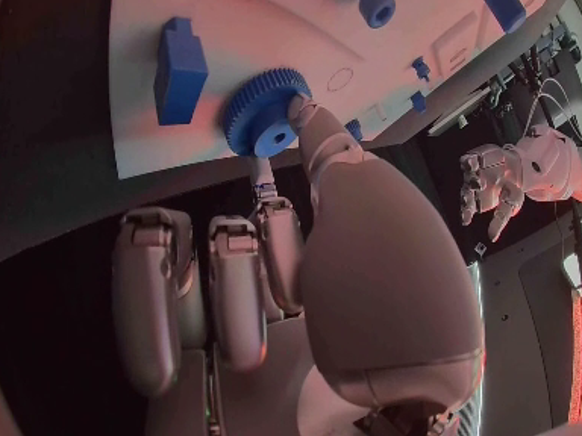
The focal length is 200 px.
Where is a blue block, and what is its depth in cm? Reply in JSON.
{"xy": [181, 68], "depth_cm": 4.9}
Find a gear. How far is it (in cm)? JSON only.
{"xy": [269, 114], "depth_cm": 11.5}
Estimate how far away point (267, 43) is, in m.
0.088
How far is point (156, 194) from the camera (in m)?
0.164
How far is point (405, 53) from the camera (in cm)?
15.5
